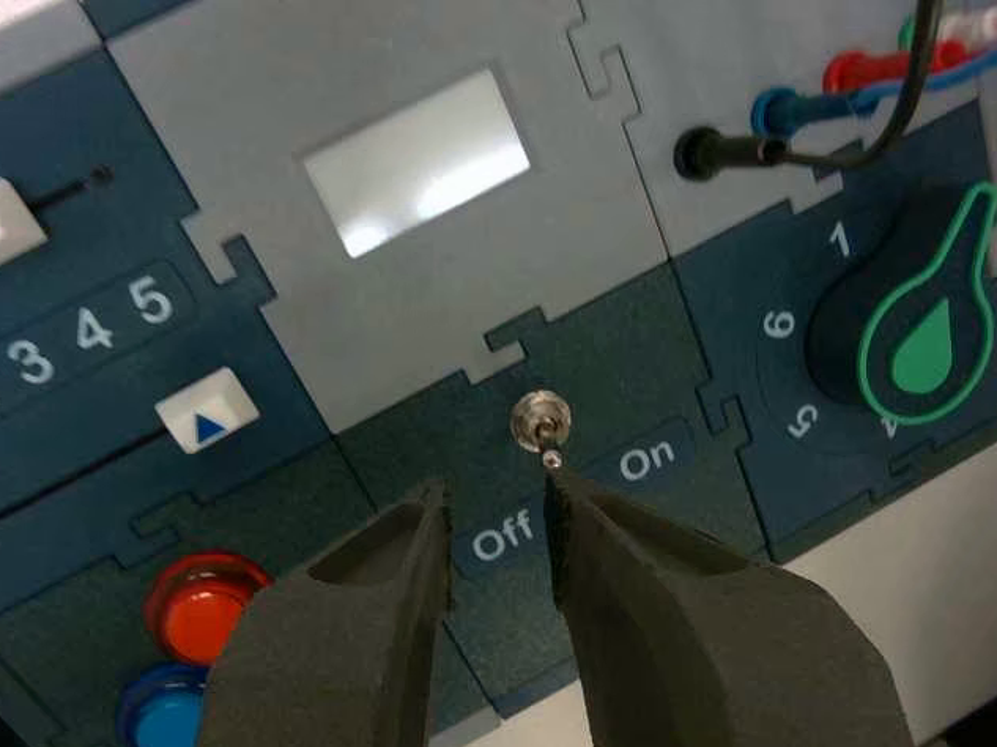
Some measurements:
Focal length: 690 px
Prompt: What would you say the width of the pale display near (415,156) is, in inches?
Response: Approximately 1 in.

